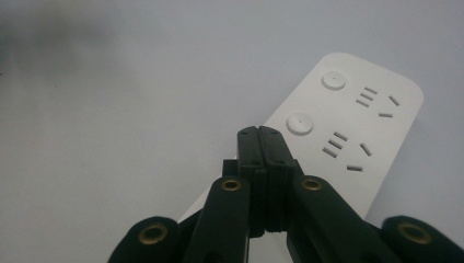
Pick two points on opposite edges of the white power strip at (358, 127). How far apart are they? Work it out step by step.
Actual size ≈ 6.8 cm
Edge pixels: (301, 82), (395, 156)
Size in the image = sqrt((395 - 301)^2 + (156 - 82)^2) = 120 px
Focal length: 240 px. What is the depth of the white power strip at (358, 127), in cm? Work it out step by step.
Depth = focal length * actual size / size in the image = 240 * 6.8 / 120 = 13.6 cm
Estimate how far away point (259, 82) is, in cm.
20.3
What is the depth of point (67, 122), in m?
0.189
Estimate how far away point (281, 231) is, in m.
0.078
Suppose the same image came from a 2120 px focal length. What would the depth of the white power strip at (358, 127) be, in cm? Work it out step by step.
Depth = focal length * actual size / size in the image = 2120 * 6.8 / 120 = 120.1 cm
